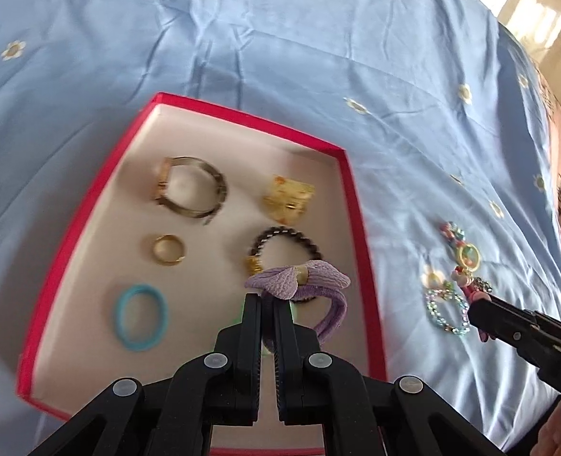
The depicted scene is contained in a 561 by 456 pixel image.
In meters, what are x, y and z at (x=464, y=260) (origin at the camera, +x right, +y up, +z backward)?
(0.229, -0.040, -0.313)

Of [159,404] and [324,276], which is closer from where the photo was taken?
[159,404]

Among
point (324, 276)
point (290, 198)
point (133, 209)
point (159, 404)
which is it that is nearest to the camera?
point (159, 404)

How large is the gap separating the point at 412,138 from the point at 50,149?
51.6cm

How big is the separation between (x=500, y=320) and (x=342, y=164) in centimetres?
22.3

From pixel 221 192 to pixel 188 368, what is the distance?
0.18 metres

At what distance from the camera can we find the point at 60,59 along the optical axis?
28.8cm

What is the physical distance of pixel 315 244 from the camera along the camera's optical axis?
0.24 metres

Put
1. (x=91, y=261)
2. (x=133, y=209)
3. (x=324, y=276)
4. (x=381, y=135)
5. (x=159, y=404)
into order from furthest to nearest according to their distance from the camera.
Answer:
(x=381, y=135) → (x=133, y=209) → (x=91, y=261) → (x=324, y=276) → (x=159, y=404)

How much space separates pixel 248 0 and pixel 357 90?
0.25 m

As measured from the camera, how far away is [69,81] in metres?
0.28

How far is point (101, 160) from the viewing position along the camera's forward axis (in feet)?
0.68

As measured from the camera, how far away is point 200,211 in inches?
8.49

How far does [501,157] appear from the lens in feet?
1.91

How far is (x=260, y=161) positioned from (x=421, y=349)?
231mm

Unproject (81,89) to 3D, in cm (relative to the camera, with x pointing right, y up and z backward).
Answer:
(-24.6, 17.5, -27.7)

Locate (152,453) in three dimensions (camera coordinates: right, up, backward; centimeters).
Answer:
(-2.6, -4.7, -4.3)

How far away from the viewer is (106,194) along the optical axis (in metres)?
0.19

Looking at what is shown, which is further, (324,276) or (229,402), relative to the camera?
(324,276)

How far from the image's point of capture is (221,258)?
20.9 centimetres

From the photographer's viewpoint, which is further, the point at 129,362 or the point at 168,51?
the point at 168,51

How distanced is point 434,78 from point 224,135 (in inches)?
20.12

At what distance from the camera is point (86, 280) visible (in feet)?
0.52
